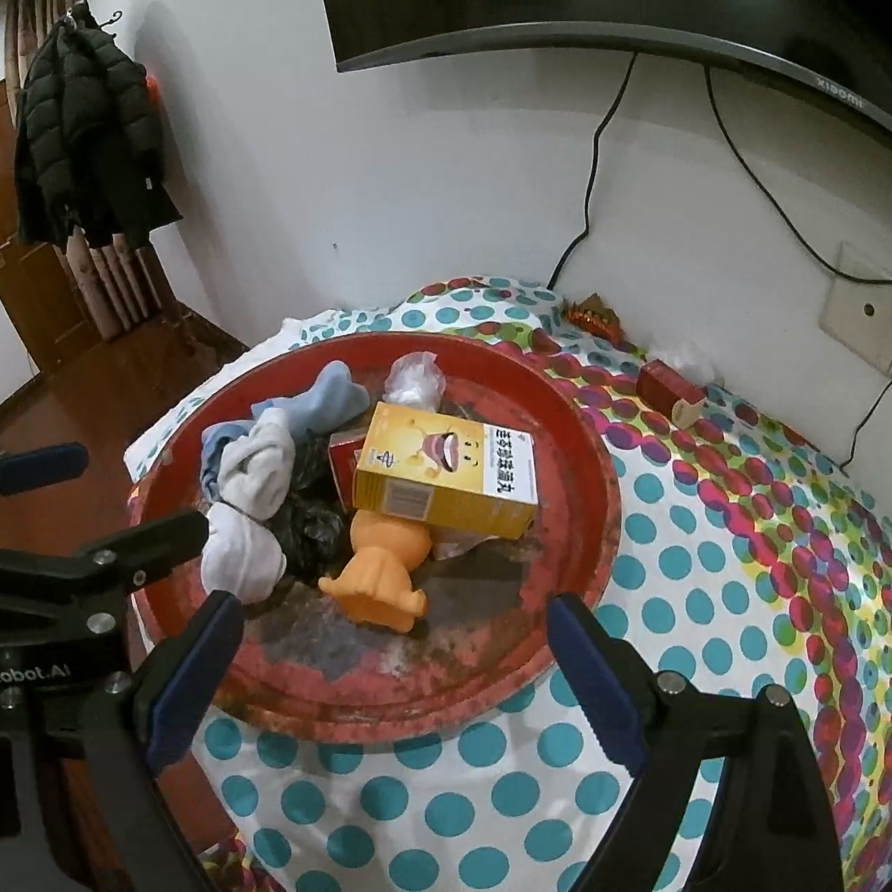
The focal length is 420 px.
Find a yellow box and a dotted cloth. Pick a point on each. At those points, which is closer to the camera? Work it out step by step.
Yellow box: at (427, 466), depth ≈ 19.5 cm
Dotted cloth: at (442, 818), depth ≈ 15.4 cm
Comparison: 15.4 < 19.5
Closer to the camera: dotted cloth
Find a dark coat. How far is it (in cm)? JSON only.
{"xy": [115, 181], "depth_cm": 75.8}
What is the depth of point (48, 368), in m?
1.97
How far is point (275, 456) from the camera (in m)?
0.25
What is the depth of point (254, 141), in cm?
65.3
